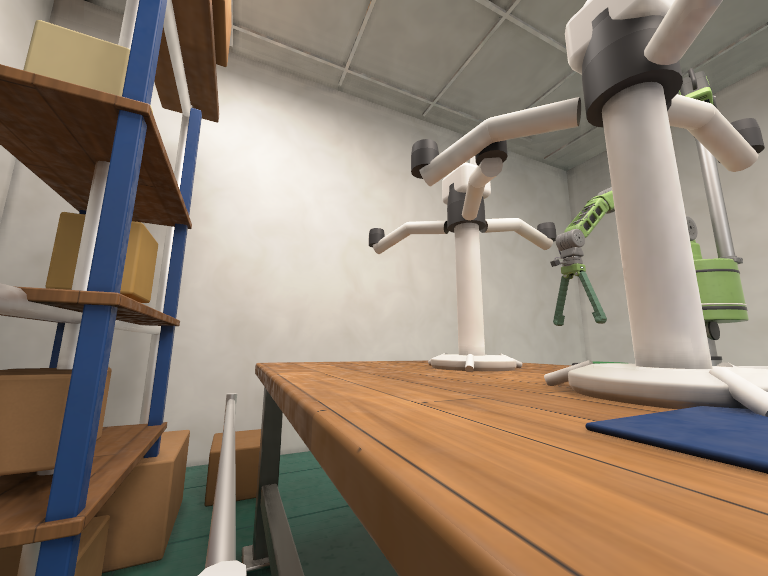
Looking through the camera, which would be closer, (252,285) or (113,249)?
(113,249)

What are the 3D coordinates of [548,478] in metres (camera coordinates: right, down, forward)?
(0.105, 0.122, 0.201)

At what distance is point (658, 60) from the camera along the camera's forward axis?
552mm

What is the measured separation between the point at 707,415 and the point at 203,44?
8.156 feet

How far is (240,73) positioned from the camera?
289.8 centimetres

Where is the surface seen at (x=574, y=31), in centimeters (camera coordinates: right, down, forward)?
(42.4, -57.1, 70.2)

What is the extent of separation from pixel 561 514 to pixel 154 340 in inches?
90.56

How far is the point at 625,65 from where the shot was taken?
23.48 inches

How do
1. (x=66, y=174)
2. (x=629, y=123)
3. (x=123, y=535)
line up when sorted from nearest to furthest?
(x=629, y=123) < (x=66, y=174) < (x=123, y=535)

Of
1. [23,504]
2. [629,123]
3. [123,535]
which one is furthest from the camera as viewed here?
[123,535]

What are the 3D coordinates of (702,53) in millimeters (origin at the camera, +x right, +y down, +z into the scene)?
(2894, -2131, 2867)

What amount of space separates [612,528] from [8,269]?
3.169 metres

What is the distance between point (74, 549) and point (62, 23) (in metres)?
3.546

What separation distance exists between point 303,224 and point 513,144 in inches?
120.30

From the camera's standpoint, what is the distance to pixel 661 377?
45.4 cm

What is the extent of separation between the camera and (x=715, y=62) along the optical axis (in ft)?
9.698

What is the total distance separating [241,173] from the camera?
2.756 metres

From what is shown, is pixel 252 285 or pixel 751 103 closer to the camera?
pixel 252 285

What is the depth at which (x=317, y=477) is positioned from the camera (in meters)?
2.100

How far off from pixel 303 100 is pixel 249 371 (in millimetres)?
2610

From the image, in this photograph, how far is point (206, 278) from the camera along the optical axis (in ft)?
8.234

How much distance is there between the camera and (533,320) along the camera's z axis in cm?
398.1

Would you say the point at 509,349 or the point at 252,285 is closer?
the point at 252,285
